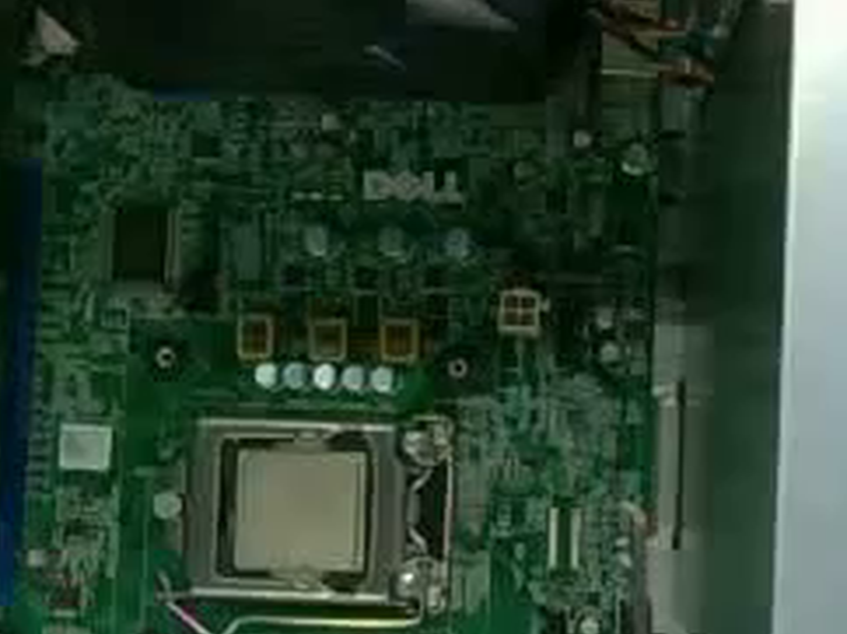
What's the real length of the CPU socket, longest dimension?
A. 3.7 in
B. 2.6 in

B. 2.6 in

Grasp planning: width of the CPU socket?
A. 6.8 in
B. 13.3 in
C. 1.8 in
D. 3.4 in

C. 1.8 in

